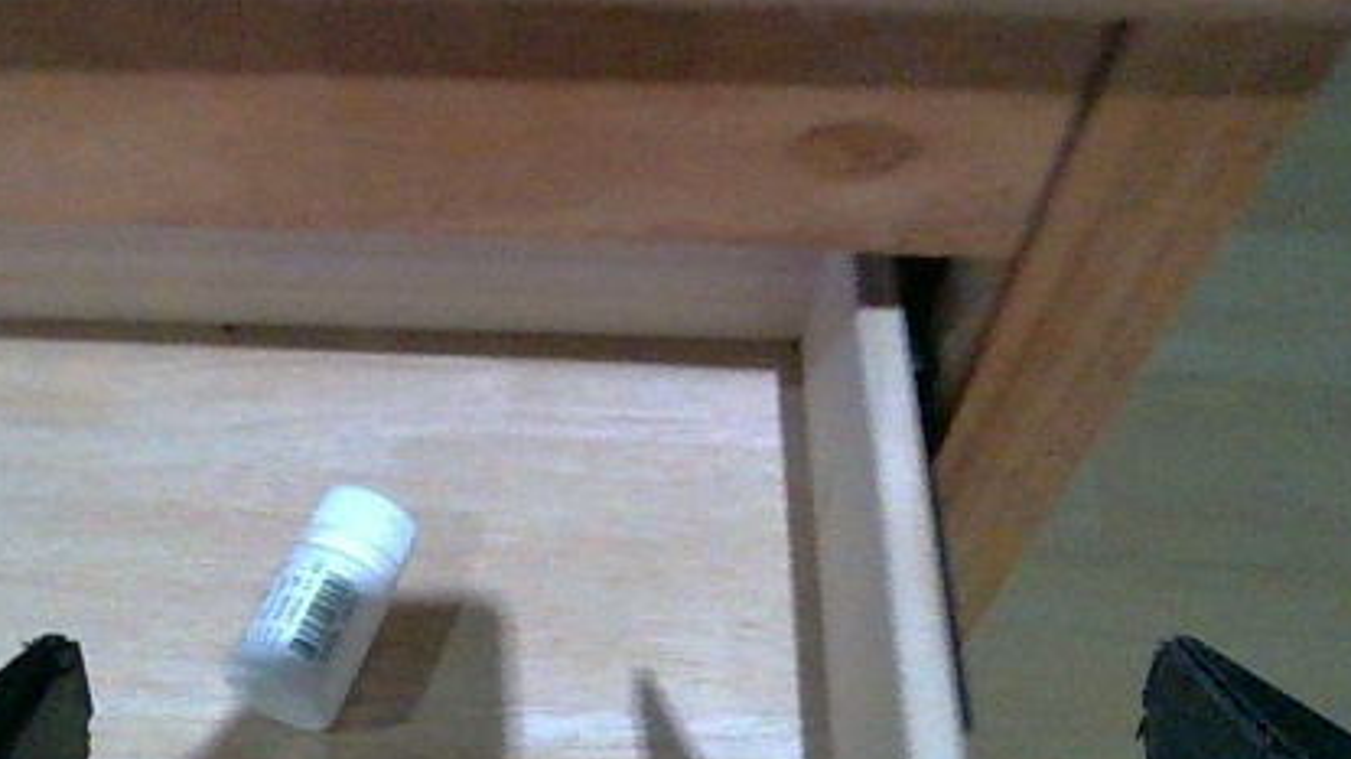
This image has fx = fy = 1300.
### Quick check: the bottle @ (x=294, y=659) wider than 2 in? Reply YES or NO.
NO

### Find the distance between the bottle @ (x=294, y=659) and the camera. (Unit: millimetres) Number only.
306

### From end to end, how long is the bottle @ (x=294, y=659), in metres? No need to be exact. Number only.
0.06

